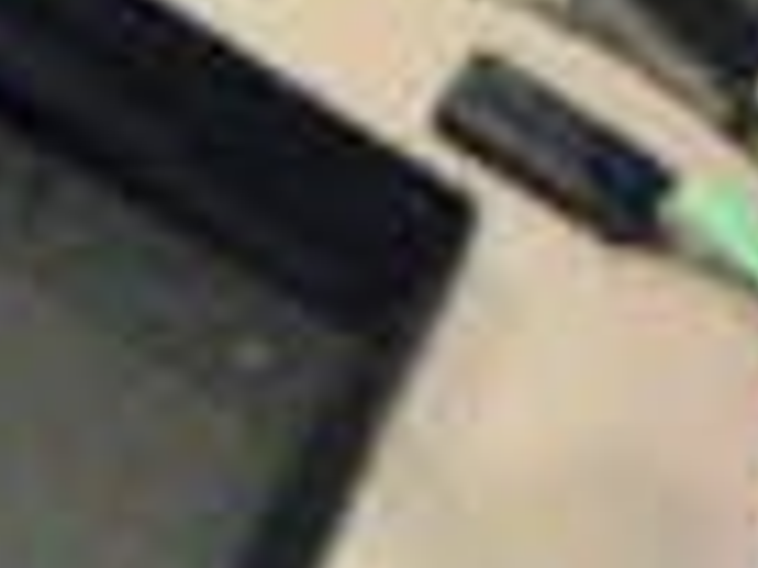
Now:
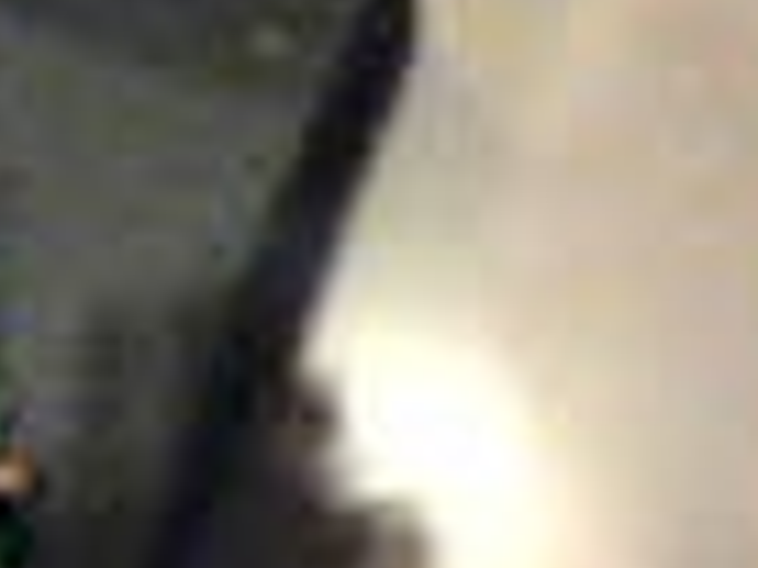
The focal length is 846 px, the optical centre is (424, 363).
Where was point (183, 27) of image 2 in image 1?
[174, 322]
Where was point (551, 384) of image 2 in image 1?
out of view
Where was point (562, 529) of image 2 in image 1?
out of view
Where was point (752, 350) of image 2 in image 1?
out of view
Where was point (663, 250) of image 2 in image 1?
out of view
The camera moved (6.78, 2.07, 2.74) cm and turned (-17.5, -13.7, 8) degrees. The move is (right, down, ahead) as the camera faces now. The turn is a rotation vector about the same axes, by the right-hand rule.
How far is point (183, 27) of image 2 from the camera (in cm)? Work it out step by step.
Match in image 1: (174, 322)
Lens distortion: too large to triangulate
Depth ≈ 32.7 cm
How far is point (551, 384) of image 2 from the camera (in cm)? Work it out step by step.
Match in image 1: out of view, so can't triangulate
Depth ≈ 33.4 cm
